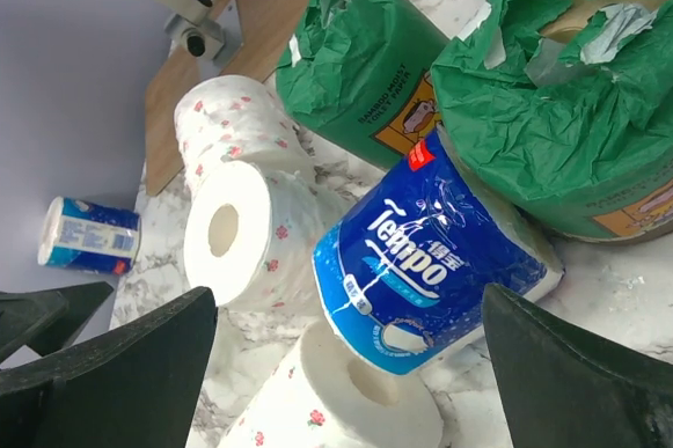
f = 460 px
Find: distance between gripper tips and the blue roll located at (407, 262). [cm] Just the number.
8.7

The white paper towel roll located at (333, 434), relative to the gripper: left side or right side?
left

What's the depth to the white paper towel roll located at (333, 434)? [cm] Just the number.
24.3

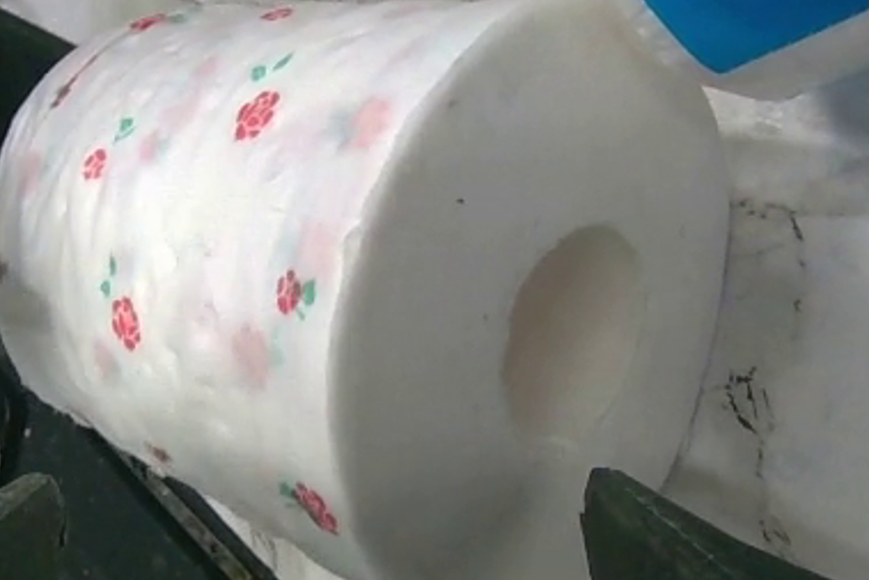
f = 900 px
Find: distance between gripper tips and the white paper towel roll located at (374, 269). [cm] Just the number.
4.8

